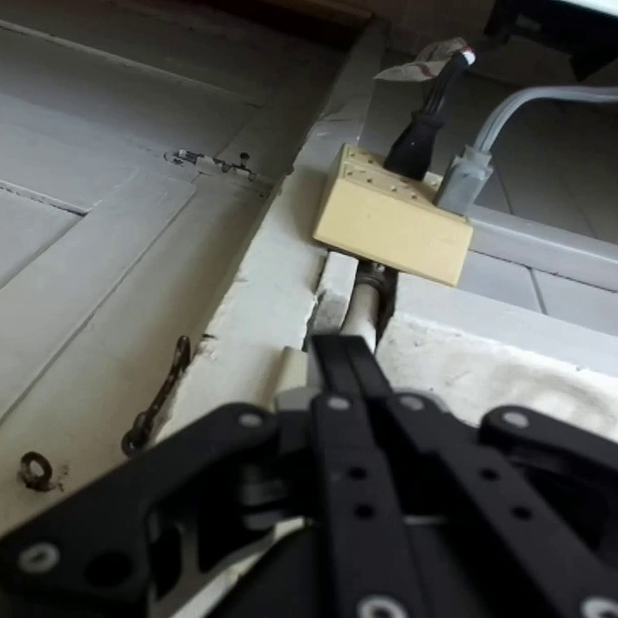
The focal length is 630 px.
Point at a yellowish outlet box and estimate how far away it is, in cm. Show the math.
Pixel: (381, 220)
Opposite edges: (325, 191), (470, 239)
Size in pixels = √((470 - 325)² + (239 - 191)²) = 153 px
True size ≈ 8.8 cm
Depth = focal length × true size / size in pixels = 630 × 8.8 / 153 = 36.2 cm
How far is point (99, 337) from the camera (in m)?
0.353
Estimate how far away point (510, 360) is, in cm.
31.1
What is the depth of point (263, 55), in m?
1.085
